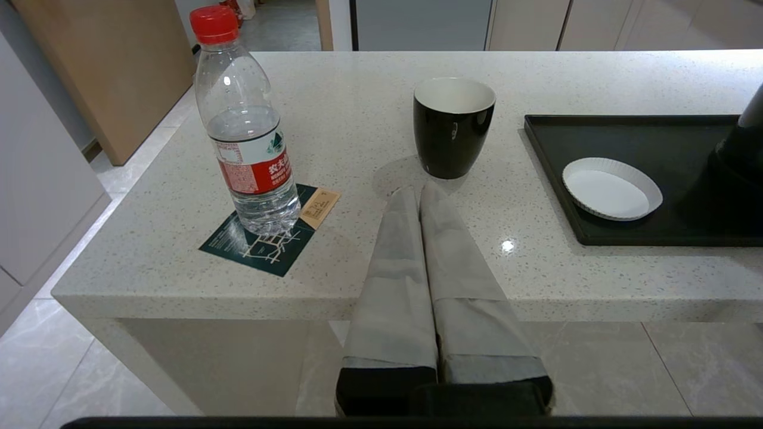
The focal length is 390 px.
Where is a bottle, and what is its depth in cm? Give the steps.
Location: (239, 115)
Endpoints: (207, 131), (276, 110)
Size in the image = sqrt((276 - 207)**2 + (131 - 110)**2) = 72 px
True size ~ 5.8 cm
Depth = focal length * true size / size in the image = 390 * 5.8 / 72 = 31.4 cm
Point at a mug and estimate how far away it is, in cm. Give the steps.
Location: (454, 100)
Endpoints: (454, 77), (454, 178)
Size in the image = 178 - 77 = 101 px
True size ~ 12.1 cm
Depth = focal length * true size / size in the image = 390 * 12.1 / 101 = 46.7 cm
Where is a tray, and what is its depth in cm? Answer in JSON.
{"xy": [703, 216], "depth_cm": 41.6}
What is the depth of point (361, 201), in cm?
44.0
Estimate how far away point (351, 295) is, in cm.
34.7
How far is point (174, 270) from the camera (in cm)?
36.6
